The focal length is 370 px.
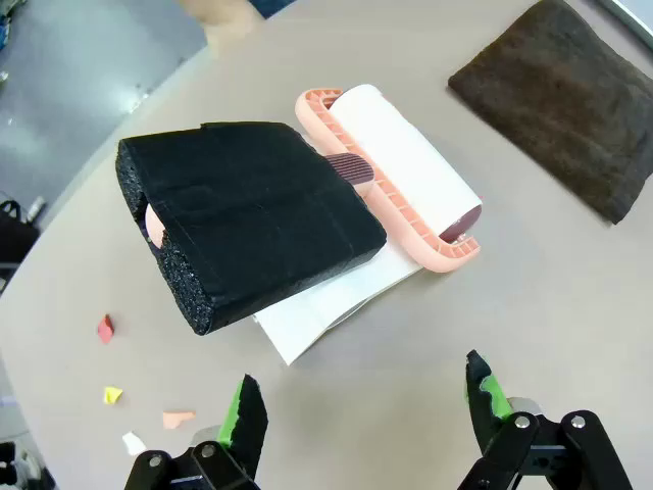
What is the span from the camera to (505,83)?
240 mm

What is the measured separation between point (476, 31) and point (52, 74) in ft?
5.448

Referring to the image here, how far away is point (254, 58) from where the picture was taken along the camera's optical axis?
0.295 m

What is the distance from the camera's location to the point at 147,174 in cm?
11.2

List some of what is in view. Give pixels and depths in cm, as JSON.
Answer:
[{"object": "lint roller", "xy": [393, 174], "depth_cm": 19.2}, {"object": "table", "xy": [571, 307], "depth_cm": 21.2}]

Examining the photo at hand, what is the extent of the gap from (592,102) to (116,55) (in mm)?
1632

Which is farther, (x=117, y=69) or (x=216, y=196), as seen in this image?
(x=117, y=69)

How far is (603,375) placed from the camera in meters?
0.198

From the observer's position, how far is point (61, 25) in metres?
1.056

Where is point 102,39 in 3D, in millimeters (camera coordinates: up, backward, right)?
(884, -1170, -936)

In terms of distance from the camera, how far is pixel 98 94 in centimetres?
126.7

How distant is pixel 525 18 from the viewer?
0.808ft

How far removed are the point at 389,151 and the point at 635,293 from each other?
21.0 centimetres

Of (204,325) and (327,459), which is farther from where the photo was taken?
(327,459)

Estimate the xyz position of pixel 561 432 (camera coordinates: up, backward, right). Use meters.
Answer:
(-0.047, -0.074, 0.061)

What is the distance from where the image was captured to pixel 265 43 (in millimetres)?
296

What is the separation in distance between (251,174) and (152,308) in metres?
0.190

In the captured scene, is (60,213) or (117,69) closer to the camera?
(60,213)
